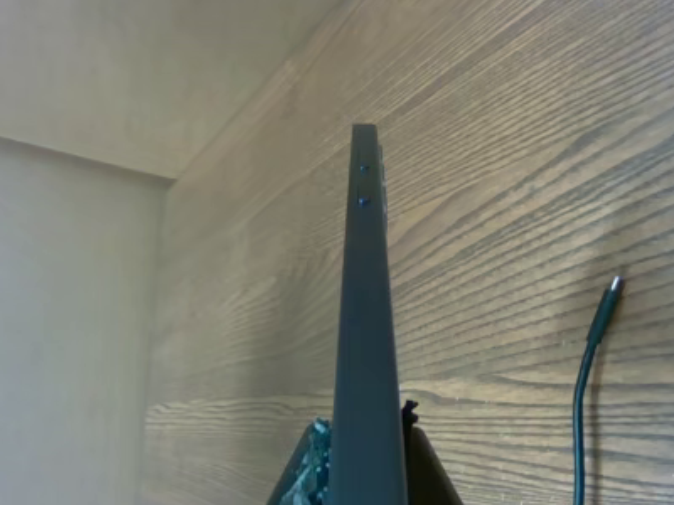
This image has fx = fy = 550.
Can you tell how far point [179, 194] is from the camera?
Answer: 94.8 cm.
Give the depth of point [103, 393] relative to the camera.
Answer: 92.1 cm.
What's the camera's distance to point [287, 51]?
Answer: 62.8 cm.
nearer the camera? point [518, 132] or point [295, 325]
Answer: Point [518, 132].
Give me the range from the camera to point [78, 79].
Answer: 70.2 cm.
